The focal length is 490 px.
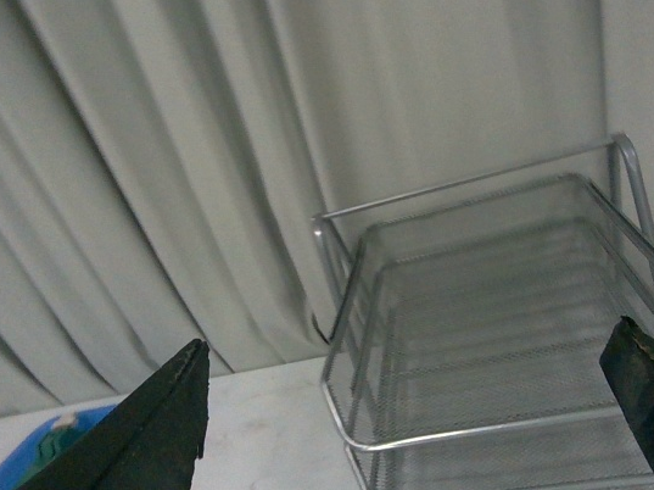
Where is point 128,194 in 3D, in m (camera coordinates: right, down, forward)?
(-0.258, -0.066, 0.638)

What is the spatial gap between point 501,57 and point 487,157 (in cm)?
11.2

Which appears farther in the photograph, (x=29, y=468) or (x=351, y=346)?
(x=29, y=468)

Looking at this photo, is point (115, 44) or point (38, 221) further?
point (38, 221)

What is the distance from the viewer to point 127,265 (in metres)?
0.704

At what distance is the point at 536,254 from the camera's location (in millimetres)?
583

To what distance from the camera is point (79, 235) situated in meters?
0.689

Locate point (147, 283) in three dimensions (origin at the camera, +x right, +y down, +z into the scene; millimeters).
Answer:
(-260, 56, 717)

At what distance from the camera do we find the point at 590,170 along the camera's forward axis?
0.533m

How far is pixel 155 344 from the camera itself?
0.782 m

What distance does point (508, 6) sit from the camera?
49.0 centimetres

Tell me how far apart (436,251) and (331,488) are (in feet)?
0.982

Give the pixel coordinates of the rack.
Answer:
(506, 338)

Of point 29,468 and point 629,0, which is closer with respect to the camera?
point 629,0

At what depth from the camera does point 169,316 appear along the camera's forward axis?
29.34 inches

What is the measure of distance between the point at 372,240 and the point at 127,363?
0.478m

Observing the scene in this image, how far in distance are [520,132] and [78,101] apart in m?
0.519

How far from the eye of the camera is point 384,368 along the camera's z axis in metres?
0.594
